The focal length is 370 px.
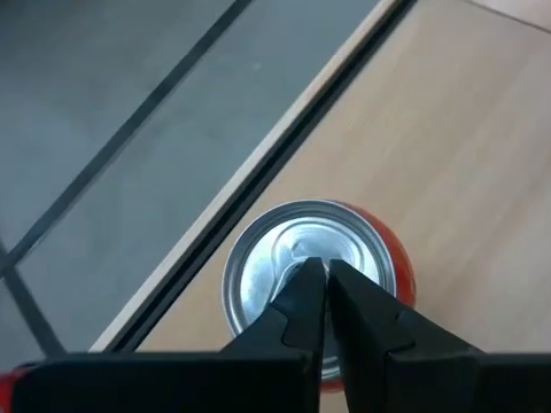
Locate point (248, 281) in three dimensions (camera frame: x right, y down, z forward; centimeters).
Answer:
(-0.9, 2.5, 12.6)

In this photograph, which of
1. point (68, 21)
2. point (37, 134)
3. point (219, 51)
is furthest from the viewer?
point (68, 21)

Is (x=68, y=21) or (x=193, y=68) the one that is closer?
(x=193, y=68)

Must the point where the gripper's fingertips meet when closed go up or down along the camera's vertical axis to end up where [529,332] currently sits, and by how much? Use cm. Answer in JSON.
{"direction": "down", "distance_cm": 4.6}

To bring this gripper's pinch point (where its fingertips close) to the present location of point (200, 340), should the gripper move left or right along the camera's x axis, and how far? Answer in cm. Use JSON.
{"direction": "left", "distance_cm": 6.4}

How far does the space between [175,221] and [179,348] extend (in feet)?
3.681

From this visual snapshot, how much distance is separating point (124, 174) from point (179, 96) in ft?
1.233

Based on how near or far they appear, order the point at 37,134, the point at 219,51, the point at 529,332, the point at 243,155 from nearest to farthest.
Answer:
the point at 529,332 < the point at 243,155 < the point at 219,51 < the point at 37,134

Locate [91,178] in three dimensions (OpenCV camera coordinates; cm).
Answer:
(-73.8, -11.3, 152.2)

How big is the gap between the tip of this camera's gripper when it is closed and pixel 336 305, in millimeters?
22

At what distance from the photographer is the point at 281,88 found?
1349mm

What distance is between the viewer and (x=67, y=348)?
1319 millimetres

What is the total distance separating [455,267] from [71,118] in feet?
5.943

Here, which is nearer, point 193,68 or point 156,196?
point 156,196

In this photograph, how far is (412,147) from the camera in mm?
236

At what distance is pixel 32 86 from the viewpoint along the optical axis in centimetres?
181.0

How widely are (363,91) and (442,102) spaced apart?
5.3 cm

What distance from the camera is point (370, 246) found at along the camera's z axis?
0.377 ft

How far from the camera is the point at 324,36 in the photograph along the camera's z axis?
4.454 feet

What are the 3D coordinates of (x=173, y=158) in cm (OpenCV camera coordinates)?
(-37.9, -17.9, 141.5)

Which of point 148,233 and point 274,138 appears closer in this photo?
point 274,138

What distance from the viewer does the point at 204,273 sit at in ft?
0.841

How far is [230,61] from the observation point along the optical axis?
1.467m

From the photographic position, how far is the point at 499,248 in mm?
204

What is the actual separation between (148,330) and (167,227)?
3.574 ft

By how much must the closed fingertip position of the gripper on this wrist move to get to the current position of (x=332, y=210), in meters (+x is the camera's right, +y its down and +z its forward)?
(0.004, -0.019, 0.014)

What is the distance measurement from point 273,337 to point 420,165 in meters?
0.199
